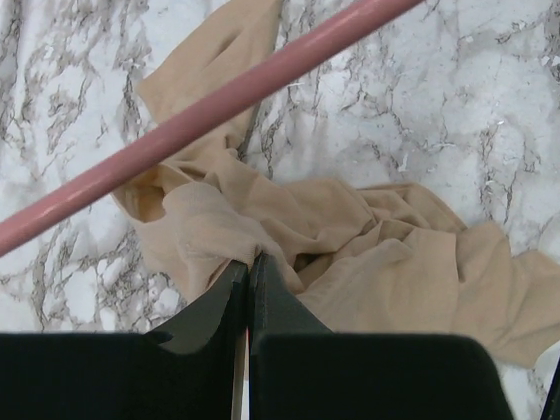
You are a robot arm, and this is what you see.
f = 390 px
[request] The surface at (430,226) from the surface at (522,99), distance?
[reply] About 145 mm.
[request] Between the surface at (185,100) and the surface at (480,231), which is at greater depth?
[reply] The surface at (185,100).
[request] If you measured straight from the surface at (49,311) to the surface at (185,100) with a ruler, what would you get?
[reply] About 269 mm.
